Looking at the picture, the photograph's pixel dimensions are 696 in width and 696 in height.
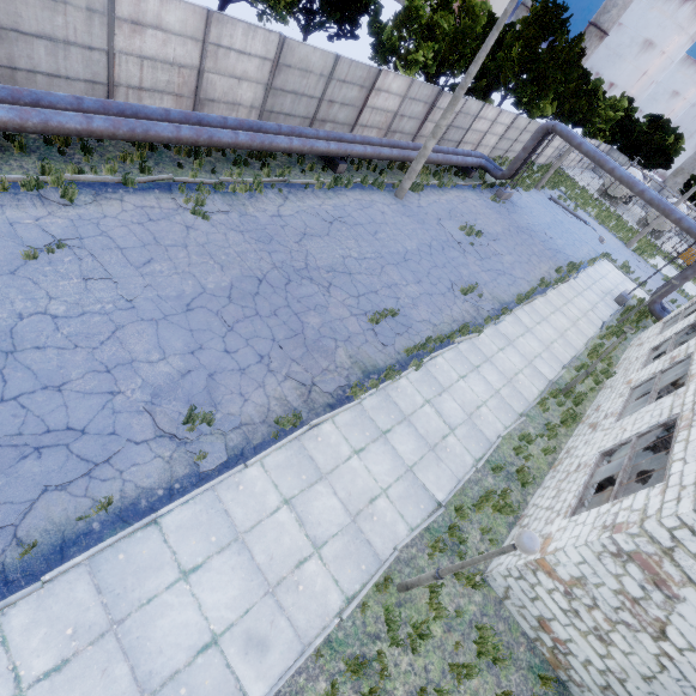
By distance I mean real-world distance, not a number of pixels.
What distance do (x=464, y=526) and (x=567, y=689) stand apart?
327cm

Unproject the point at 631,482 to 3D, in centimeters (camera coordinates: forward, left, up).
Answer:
(1197, -886, -417)

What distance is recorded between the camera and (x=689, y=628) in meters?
5.78

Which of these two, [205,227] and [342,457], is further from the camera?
[205,227]

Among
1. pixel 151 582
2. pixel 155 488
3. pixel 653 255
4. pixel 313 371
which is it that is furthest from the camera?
pixel 653 255

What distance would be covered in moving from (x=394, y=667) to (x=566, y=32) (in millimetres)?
37162

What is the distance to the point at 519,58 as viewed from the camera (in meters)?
26.7

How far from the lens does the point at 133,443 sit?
6979 millimetres

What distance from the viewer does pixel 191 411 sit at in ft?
24.0

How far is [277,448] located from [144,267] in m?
5.58

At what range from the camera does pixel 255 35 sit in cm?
1358

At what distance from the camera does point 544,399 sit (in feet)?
42.4

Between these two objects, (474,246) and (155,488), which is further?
(474,246)

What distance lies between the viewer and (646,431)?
347 inches

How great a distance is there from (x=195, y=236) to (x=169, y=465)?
21.9 ft

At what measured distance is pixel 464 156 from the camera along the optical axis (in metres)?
25.3

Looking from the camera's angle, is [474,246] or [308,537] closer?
[308,537]

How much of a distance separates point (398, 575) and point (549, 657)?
347 cm

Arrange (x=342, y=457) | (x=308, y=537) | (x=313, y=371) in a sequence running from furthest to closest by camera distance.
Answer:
1. (x=313, y=371)
2. (x=342, y=457)
3. (x=308, y=537)

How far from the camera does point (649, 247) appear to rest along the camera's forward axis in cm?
3745

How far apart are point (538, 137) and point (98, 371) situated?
2687 centimetres

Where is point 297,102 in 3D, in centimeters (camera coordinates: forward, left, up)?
(1672, 223, 1094)

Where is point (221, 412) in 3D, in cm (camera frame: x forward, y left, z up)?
(804, 263, -133)
